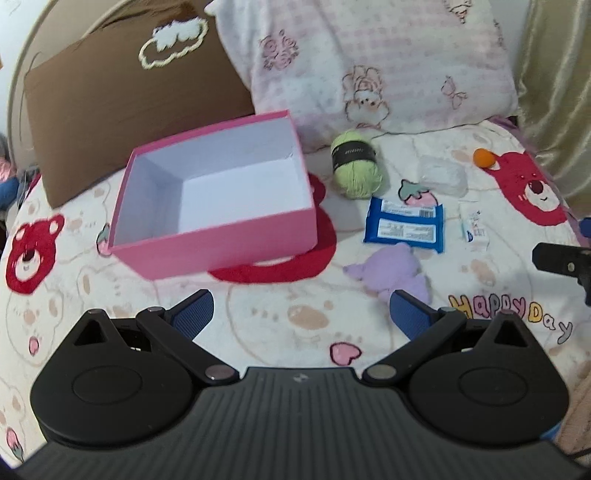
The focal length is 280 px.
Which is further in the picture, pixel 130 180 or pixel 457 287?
pixel 130 180

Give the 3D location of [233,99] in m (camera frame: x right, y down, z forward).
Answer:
(-0.131, -0.268, 0.526)

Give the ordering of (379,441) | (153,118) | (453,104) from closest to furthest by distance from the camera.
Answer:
(379,441) → (453,104) → (153,118)

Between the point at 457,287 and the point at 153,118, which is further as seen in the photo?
the point at 153,118

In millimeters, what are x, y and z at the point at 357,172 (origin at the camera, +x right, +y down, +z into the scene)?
(93, -86, 416)

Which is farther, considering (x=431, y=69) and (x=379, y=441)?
(x=431, y=69)

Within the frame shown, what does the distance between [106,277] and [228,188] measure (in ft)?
0.905

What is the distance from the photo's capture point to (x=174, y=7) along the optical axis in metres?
0.398

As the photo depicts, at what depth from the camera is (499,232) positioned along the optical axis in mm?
375

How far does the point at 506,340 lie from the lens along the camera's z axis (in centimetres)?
6.9

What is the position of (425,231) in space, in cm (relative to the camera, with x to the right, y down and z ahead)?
(19.9, 0.5, 39.7)

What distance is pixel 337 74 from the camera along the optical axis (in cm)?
42.8

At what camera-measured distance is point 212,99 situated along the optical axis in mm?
516

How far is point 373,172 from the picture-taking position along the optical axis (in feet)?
1.355

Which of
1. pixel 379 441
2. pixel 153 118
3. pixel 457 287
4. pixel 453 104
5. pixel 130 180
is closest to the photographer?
pixel 379 441

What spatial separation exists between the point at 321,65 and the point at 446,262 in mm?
383

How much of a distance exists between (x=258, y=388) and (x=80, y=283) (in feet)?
1.711

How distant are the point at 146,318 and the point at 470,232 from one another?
1.472 feet

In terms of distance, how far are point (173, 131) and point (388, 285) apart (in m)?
0.528

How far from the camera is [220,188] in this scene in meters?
0.480

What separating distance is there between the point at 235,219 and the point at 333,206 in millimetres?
158

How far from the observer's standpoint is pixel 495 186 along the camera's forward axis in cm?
42.3

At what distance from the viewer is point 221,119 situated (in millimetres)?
562
